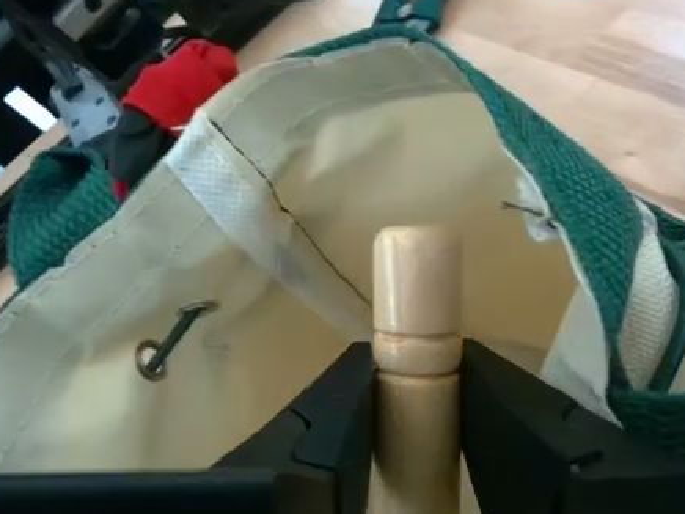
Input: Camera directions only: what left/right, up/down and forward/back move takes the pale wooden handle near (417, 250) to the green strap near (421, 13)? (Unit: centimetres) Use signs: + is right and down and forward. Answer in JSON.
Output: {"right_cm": 3.0, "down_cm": -16.5, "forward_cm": 24.3}
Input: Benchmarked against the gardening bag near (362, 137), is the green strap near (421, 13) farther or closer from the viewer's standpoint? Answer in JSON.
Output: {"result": "farther"}
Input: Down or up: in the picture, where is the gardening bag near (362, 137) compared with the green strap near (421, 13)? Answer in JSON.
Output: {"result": "down"}
